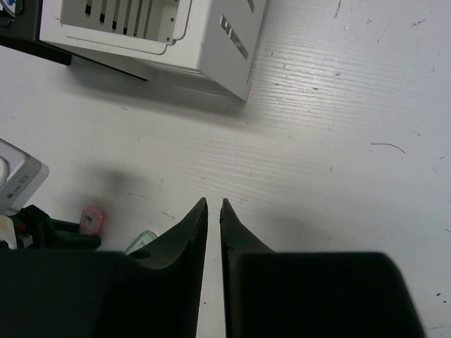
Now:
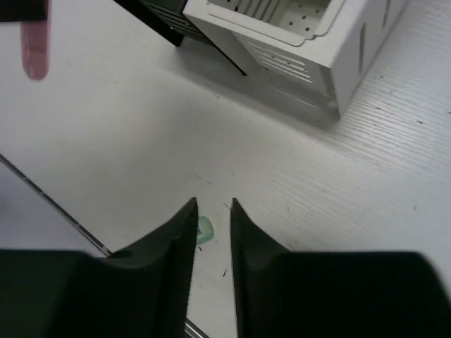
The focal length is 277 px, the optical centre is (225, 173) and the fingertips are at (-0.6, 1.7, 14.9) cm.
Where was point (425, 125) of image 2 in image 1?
[320, 90]
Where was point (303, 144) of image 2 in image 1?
[219, 134]
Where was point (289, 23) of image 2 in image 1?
[170, 20]
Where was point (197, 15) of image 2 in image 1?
[55, 40]
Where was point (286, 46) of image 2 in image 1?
[150, 55]
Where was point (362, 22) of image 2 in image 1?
[219, 15]
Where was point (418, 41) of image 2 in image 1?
[293, 13]
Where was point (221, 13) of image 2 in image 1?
[79, 34]
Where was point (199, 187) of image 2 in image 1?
[134, 203]
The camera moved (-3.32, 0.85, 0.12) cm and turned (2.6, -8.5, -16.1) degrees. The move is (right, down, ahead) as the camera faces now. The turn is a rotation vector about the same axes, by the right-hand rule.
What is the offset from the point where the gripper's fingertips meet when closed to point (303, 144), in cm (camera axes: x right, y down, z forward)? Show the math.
Match in image 1: (219, 134)
Lens distortion: small
Without the rotation = (219, 134) rotated by (-2.6, 8.5, 16.1) degrees = (269, 152)
Shift in x = 269 − 303 = -34 px
Pixels from centre = 269 − 225 = 44 px
Depth = (focal length × move right − pixels from centre × move ahead) ÷ shift = (277 × (-3.32) − 44 × 0.12) ÷ (-34) = (-919.64 − 5.28) ÷ (-34) = -924.92 ÷ (-34) = 27.2 cm
Right of the camera = (x − centre x) × depth ÷ focal length = (303 − 225) × 27.2 ÷ 277 = 7.7 cm
Down from the camera = (y − centre y) × depth ÷ focal length = (144 − 173) × 27.2 ÷ 277 = -2.8 cm
Offset = (right, down, depth) − fingertips = (7.7, -2.8, 27.2) − (-0.6, 1.7, 14.9) = (8.3, -4.5, 12.3) cm
Between the fingers? no
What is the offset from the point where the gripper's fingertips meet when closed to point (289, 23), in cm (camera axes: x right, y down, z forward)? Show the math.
Match in image 1: (170, 20)
Lens distortion: small
Without the rotation = (170, 20) rotated by (-2.6, 8.5, 16.1) degrees = (253, 34)
Shift in x = 253 − 289 = -36 px
Pixels from centre = 253 − 225 = 28 px
Depth = (focal length × move right − pixels from centre × move ahead) ÷ shift = (277 × (-3.32) − 28 × 0.12) ÷ (-36) = (-919.64 − 3.36) ÷ (-36) = -923 ÷ (-36) = 25.6 cm
Right of the camera = (x − centre x) × depth ÷ focal length = (289 − 225) × 25.6 ÷ 277 = 5.9 cm
Down from the camera = (y − centre y) × depth ÷ focal length = (23 − 173) × 25.6 ÷ 277 = -13.9 cm
Offset = (right, down, depth) − fingertips = (5.9, -13.9, 25.6) − (-0.6, 1.7, 14.9) = (6.5, -15.6, 10.7) cm
Between the fingers? no
